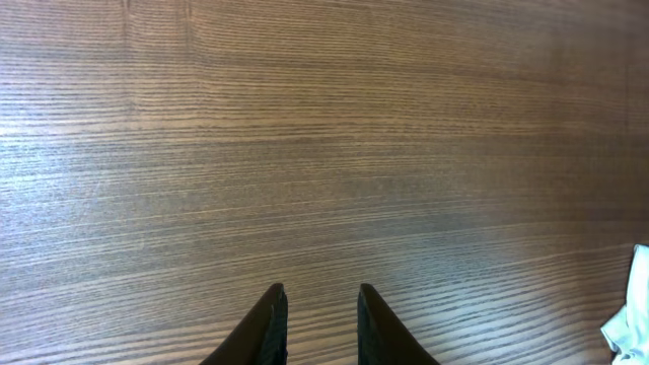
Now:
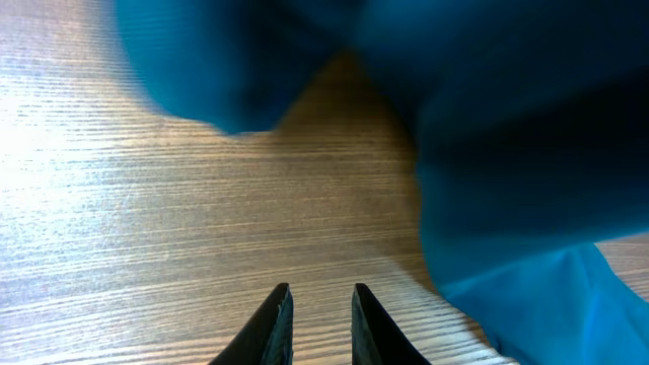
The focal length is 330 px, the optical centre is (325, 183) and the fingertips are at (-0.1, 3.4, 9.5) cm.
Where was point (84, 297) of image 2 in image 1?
[56, 289]
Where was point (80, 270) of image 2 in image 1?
[50, 261]
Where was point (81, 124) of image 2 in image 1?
[43, 108]
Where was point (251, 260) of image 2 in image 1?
[232, 246]
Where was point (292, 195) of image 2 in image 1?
[272, 179]
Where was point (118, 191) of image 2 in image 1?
[87, 178]
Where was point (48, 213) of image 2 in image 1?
[11, 203]
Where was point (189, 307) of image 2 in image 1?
[168, 296]
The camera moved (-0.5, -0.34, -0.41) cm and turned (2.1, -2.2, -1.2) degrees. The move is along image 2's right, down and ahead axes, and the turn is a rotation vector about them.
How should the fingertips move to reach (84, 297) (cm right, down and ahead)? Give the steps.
In image 1: (56, 289)
Lens distortion: small
With the camera's turn undone = (56, 289) rotated by (-2.1, 2.2, 1.2) degrees = (71, 294)
Parallax in x = 71 - 84 = -13 px
Pixels from centre = 71 - 325 = -254 px
Depth = (focal length * move right - pixels from centre * move ahead) / parallax = (330 * (-0.5) - (-254) * (-0.41)) / (-13) = (-165 - 104.14) / (-13) = -269.14 / (-13) = 20.7 cm
Right of the camera: about -15.3 cm
Down from the camera: about 7.3 cm
Offset = (right, down, depth) - fingertips = (-15.3, 7.3, 20.7) - (-0.1, 3.4, 9.5) = (-15.2, 3.9, 11.2) cm
Between the fingers? no
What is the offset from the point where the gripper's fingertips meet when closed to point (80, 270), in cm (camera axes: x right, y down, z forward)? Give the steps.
In image 1: (50, 261)
Lens distortion: small
With the camera's turn undone = (50, 261) rotated by (-2.1, 2.2, 1.2) degrees = (67, 266)
Parallax in x = 67 - 80 = -13 px
Pixels from centre = 67 - 325 = -258 px
Depth = (focal length * move right - pixels from centre * move ahead) / parallax = (330 * (-0.5) - (-258) * (-0.41)) / (-13) = (-165 - 105.78) / (-13) = -270.78 / (-13) = 20.8 cm
Right of the camera: about -15.6 cm
Down from the camera: about 5.6 cm
Offset = (right, down, depth) - fingertips = (-15.6, 5.6, 20.8) - (-0.1, 3.4, 9.5) = (-15.5, 2.2, 11.3) cm
Between the fingers? no
